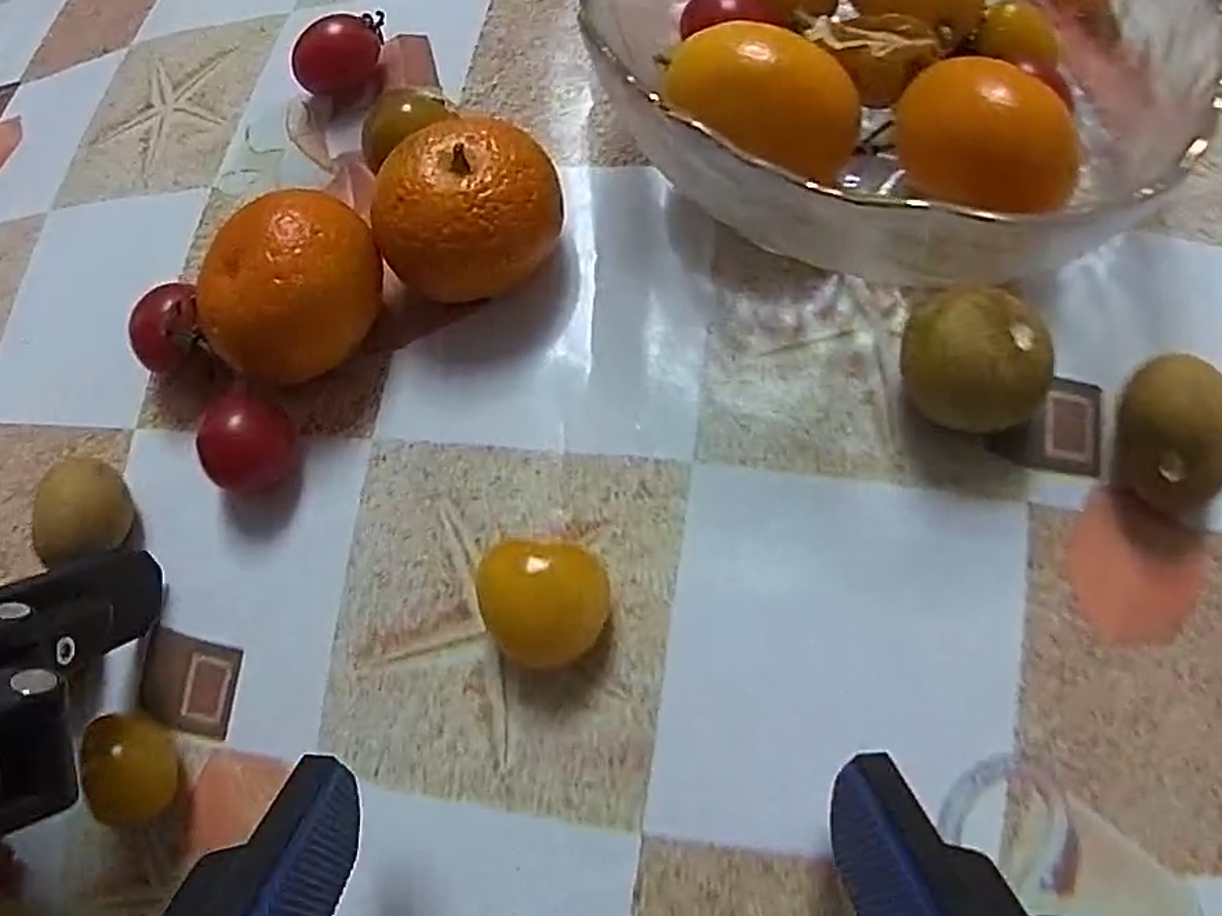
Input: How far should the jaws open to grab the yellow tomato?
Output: 22 millimeters
